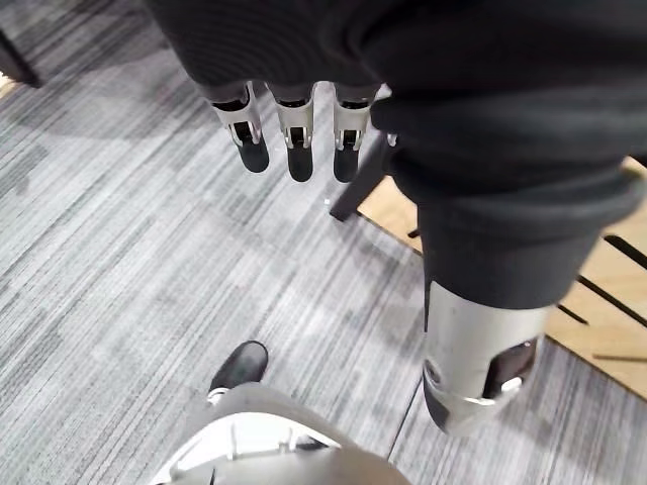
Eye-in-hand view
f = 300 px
The spot at pixel <531, 260> further away than the spot at pixel <55, 424>? Write 1 for yes and 0 for no. -> 0
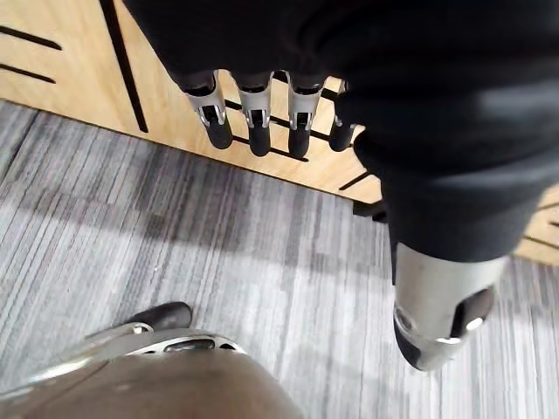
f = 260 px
The spot at pixel <188, 160> further away than the spot at pixel <500, 203>? Write 1 for yes and 0 for no. -> 1
